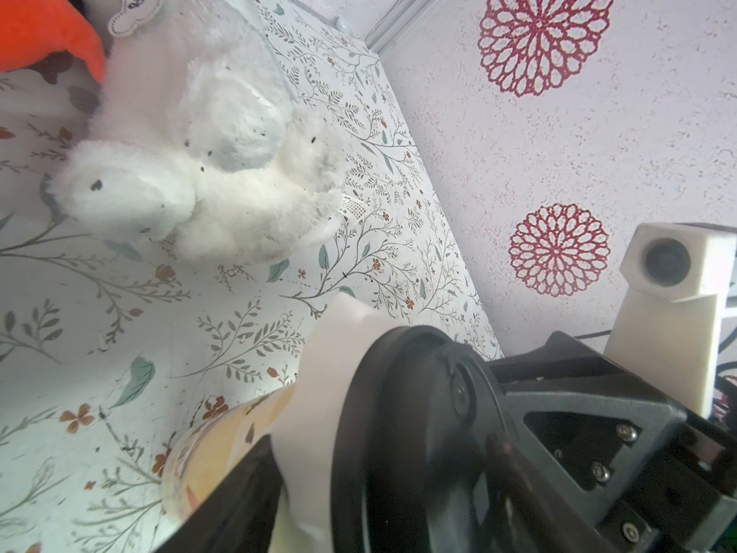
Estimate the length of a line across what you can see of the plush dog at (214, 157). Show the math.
Real span ≈ 12.6 cm
Endpoints: (176, 246), (266, 40)
Span in the image = sqrt((266 - 176)^2 + (246 - 40)^2) = 225 px
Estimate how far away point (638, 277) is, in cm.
14.9
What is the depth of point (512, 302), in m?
0.68
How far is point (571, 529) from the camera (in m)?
0.06
